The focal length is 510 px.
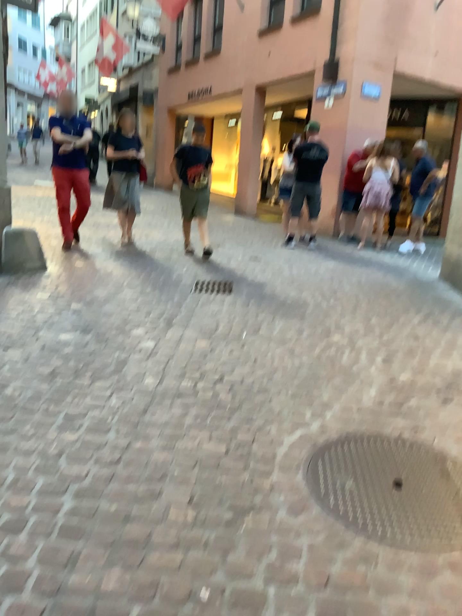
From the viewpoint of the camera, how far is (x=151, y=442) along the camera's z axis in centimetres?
219

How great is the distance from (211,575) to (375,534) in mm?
579

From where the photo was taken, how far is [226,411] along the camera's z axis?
98.8 inches

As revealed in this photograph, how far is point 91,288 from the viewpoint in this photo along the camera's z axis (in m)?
4.38

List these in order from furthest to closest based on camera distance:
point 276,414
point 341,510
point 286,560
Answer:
1. point 276,414
2. point 341,510
3. point 286,560

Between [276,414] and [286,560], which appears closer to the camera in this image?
[286,560]

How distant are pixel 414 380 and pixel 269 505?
4.86 feet

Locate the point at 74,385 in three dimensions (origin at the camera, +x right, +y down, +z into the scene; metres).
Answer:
(-0.81, 0.43, 2.65)

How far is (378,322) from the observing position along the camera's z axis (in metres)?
4.03

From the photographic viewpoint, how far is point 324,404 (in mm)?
2627

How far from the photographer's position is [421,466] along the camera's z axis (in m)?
2.12

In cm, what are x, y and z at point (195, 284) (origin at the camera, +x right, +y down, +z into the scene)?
(-34, -17, 493)

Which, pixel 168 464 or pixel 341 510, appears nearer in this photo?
pixel 341 510

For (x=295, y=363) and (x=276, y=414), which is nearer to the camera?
(x=276, y=414)

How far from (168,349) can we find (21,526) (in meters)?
1.68

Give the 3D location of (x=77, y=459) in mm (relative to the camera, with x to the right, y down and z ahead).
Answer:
(-609, 630, 2035)

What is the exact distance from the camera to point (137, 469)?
201cm

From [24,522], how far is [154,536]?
44 cm

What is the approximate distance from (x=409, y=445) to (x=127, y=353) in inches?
66.3

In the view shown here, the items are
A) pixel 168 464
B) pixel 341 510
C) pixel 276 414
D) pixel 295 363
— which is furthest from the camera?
pixel 295 363

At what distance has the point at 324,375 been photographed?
2979 mm

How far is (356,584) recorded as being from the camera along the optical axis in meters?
1.50

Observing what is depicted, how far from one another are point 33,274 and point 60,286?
1.51 feet
